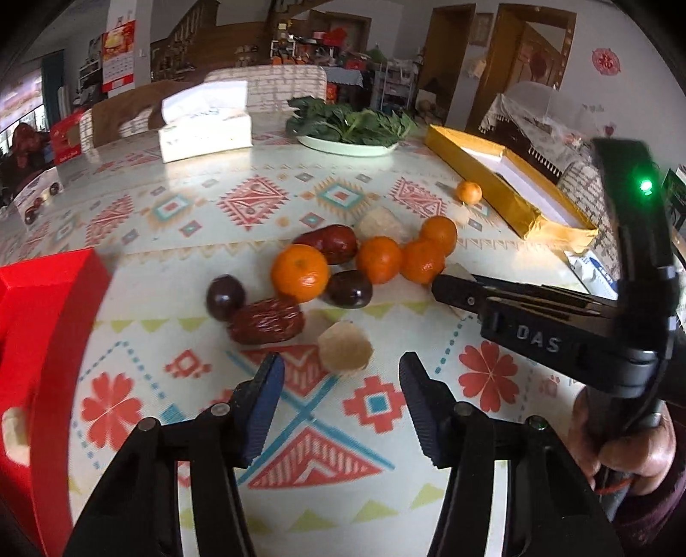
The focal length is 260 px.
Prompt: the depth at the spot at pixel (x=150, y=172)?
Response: 28.0 centimetres

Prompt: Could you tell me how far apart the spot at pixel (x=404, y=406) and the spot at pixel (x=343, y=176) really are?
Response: 26.1 centimetres

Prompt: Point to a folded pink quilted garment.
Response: Not in frame

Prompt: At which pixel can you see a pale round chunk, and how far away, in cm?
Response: (x=345, y=351), 13.3 centimetres

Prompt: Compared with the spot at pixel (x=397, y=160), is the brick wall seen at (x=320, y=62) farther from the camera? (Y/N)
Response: Can't see any brick wall

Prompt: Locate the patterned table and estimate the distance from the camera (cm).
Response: (x=385, y=505), 9.7 centimetres

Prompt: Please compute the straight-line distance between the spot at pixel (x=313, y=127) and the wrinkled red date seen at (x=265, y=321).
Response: 31.0 centimetres

